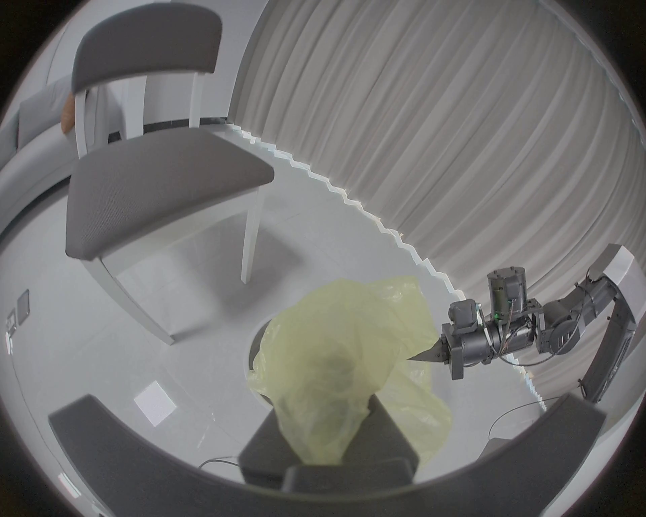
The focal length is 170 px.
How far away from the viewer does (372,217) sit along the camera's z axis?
1.395 m

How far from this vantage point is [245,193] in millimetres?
324

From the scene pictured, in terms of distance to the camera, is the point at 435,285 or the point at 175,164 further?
the point at 435,285

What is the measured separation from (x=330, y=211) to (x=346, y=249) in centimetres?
34.6

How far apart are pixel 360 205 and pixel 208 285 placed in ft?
4.086

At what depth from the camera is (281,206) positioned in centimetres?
99.5

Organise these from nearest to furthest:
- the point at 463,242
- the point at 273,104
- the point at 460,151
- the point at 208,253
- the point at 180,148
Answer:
the point at 180,148 < the point at 208,253 < the point at 460,151 < the point at 463,242 < the point at 273,104

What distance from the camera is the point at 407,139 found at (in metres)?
0.981

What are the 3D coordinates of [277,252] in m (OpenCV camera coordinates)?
(-0.209, -0.029, 0.772)

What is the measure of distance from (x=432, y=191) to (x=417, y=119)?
1.695 feet

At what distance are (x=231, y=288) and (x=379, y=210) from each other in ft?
3.874

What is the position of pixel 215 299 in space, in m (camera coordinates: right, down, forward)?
(-0.373, 0.137, 0.534)

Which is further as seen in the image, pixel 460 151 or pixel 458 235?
pixel 458 235

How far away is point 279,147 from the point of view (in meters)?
1.476

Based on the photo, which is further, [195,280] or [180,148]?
[195,280]

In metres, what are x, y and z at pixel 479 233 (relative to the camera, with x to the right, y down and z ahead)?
(1.098, -0.182, 0.962)

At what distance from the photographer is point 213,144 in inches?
12.63

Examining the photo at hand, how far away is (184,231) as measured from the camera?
0.808 ft

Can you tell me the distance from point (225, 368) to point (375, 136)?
1534 mm

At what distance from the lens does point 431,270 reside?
1273 mm

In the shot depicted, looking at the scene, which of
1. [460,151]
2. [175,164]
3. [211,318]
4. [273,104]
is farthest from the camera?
[273,104]

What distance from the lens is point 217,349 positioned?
0.444 metres
